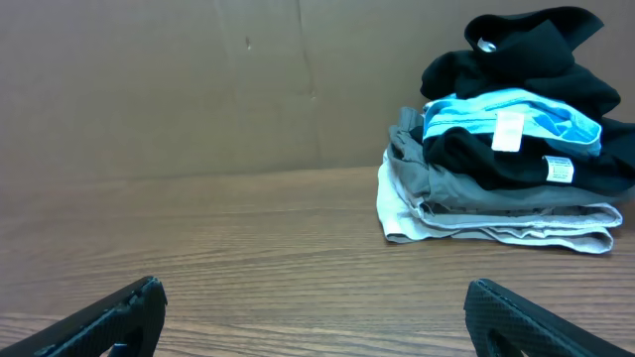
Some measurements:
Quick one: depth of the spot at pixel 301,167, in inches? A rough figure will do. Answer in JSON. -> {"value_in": 27}
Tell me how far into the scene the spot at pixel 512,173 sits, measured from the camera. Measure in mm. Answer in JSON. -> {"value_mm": 355}
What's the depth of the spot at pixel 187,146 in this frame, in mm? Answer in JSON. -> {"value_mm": 681}
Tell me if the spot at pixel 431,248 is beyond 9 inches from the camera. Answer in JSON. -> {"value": true}
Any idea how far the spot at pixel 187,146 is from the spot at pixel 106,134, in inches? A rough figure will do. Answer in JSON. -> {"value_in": 7}
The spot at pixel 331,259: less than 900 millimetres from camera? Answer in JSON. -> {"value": true}
